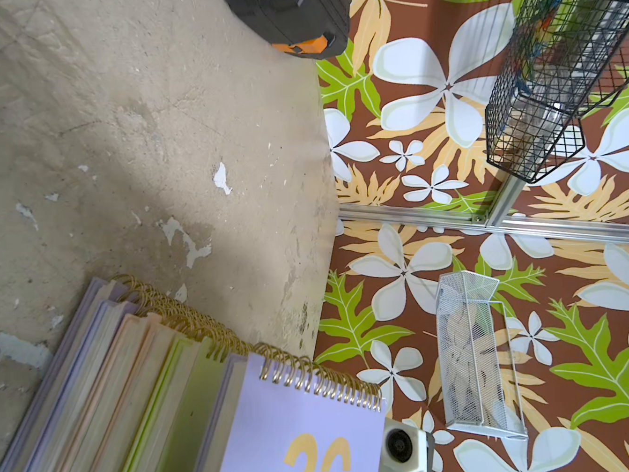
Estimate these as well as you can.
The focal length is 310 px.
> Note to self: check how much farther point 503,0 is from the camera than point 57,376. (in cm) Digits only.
30.9
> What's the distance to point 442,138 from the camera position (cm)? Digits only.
64.1
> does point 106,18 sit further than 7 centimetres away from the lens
yes
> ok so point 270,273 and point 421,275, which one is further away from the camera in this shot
point 421,275
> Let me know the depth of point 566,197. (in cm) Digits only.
71.3
